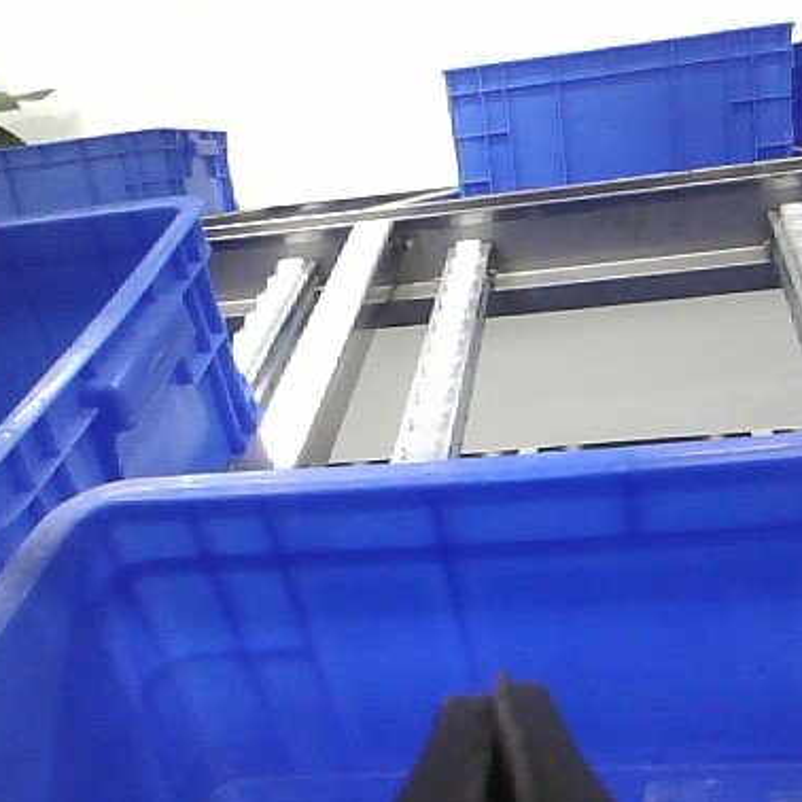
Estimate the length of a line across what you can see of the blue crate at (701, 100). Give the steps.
True size ≈ 42.5 cm
Opposite edges: (456, 135), (790, 89)
Size in the image = sqrt((790 - 456)^2 + (135 - 89)^2) = 337 px
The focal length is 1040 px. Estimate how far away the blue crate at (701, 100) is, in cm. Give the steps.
Distance from the camera = focal length * true size / size in the image = 1040 * 42.5 / 337 = 131.2 cm
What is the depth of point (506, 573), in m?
0.39
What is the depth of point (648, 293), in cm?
101.9
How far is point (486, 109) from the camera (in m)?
1.36
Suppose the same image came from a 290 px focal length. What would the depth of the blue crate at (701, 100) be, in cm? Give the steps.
Distance from the camera = focal length * true size / size in the image = 290 * 42.5 / 337 = 36.6 cm
